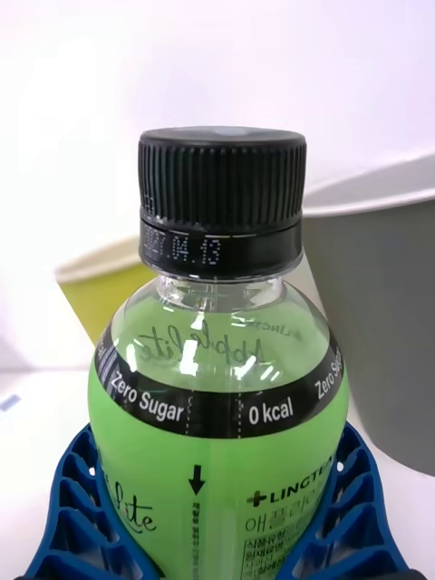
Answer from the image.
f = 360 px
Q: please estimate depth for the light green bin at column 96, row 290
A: roughly 32 cm
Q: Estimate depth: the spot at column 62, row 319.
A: roughly 61 cm
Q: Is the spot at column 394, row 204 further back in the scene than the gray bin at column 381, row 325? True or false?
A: false
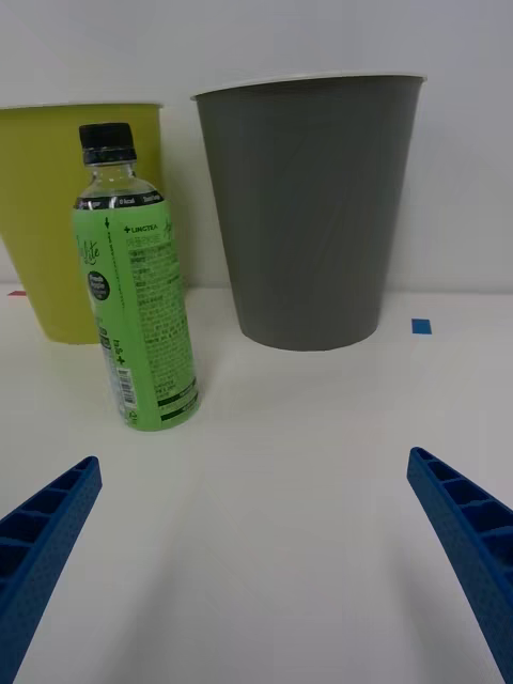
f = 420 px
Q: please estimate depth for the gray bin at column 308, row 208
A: roughly 35 cm
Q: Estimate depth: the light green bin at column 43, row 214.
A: roughly 39 cm
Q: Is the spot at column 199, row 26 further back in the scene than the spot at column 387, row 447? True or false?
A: true
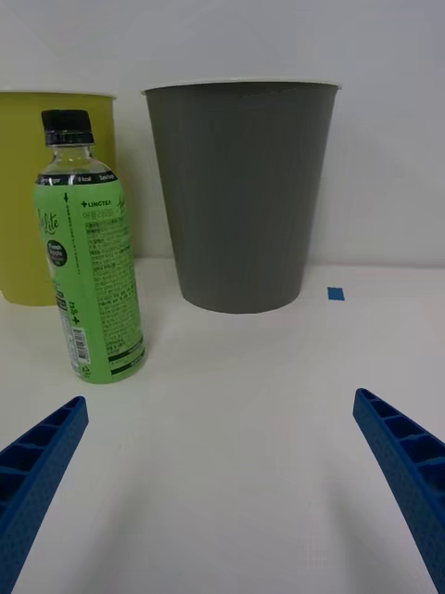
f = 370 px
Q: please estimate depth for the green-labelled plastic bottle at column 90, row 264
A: roughly 26 cm
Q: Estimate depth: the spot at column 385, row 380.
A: roughly 31 cm
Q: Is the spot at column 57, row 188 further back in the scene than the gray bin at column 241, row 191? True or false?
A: false
